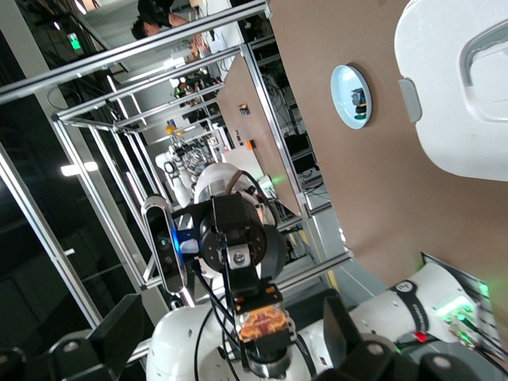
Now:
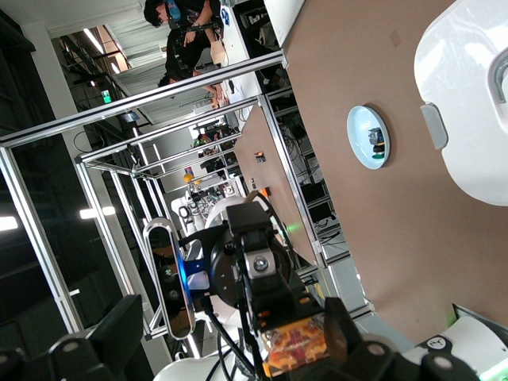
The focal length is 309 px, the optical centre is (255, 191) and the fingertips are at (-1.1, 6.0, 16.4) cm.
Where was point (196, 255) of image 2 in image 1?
[187, 225]
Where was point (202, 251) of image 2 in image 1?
[192, 222]
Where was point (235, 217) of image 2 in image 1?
[219, 214]
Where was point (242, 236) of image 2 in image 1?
[225, 233]
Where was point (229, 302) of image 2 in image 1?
[215, 268]
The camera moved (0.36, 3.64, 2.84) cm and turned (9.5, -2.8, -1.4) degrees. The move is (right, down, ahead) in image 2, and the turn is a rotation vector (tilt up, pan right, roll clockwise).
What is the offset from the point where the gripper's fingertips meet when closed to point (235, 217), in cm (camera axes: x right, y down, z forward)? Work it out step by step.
Match in image 1: (219, 214)
Lens distortion: small
Corrected for the turn = (219, 214) rotated by (-9.5, 2.8, 1.4) degrees = (232, 266)
Disparity in y = 266 - 217 = 49 px
Pixels from centre = 266 - 191 = 75 px
Depth = (focal length × move down - pixels from centre × move ahead) / disparity = (309 × 3.64 - 75 × 2.84) / 49 = (1124.76 - 213) / 49 = 911.76 / 49 = 18.6 cm
Right of the camera = (x - centre x) × depth / focal length = (235 - 255) × 18.6 / 309 = -1.2 cm
Down from the camera = (y - centre y) × depth / focal length = (217 - 191) × 18.6 / 309 = 1.6 cm
Offset = (right, down, depth) - fingertips = (-1.2, 1.6, 18.6) - (-1.1, 6.0, 16.4) = (-0.1, -4.4, 2.2) cm
Would the fingertips close on that exact spot? no
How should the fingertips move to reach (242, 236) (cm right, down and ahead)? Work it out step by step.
Match in image 1: (225, 233)
Lens distortion: small
Corrected for the turn = (225, 233) rotated by (-9.5, 2.8, 1.4) degrees = (238, 286)
Disparity in y = 286 - 236 = 50 px
Pixels from centre = 286 - 191 = 95 px
Depth = (focal length × move down - pixels from centre × move ahead) / disparity = (309 × 3.64 - 95 × 2.84) / 50 = (1124.76 - 269.8) / 50 = 854.96 / 50 = 17.1 cm
Right of the camera = (x - centre x) × depth / focal length = (242 - 255) × 17.1 / 309 = -0.7 cm
Down from the camera = (y - centre y) × depth / focal length = (236 - 191) × 17.1 / 309 = 2.5 cm
Offset = (right, down, depth) - fingertips = (-0.7, 2.5, 17.1) - (-1.1, 6.0, 16.4) = (0.4, -3.5, 0.7) cm
Would the fingertips close on that exact spot? no
